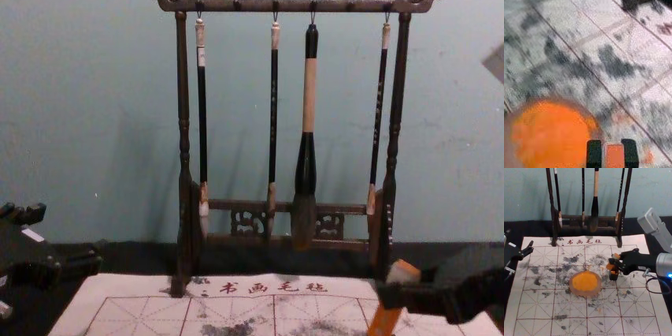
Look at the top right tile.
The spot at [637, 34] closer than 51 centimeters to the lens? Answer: Yes.
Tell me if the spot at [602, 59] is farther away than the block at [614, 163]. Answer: Yes.
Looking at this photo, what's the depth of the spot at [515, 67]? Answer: 36.0 centimeters.
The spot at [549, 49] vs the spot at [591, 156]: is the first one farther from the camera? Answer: Yes.
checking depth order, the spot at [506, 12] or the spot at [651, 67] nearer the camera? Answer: The spot at [651, 67].
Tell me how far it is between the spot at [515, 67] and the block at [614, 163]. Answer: 23.4 centimeters.
